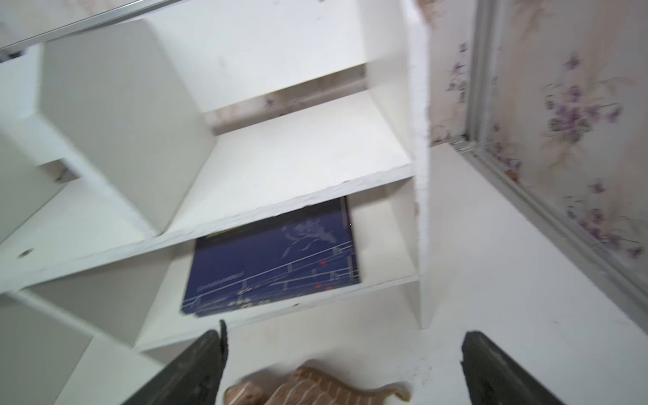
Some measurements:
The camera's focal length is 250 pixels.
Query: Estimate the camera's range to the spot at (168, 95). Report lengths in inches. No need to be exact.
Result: 10 in.
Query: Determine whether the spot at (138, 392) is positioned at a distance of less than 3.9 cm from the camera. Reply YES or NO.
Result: NO.
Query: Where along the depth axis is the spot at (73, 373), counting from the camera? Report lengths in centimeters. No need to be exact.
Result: 43 cm.
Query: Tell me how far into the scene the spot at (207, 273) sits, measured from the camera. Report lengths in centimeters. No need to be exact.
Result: 29 cm.
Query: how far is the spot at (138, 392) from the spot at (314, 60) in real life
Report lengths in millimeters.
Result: 276 mm.
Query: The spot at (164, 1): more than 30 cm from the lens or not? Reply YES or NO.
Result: YES.
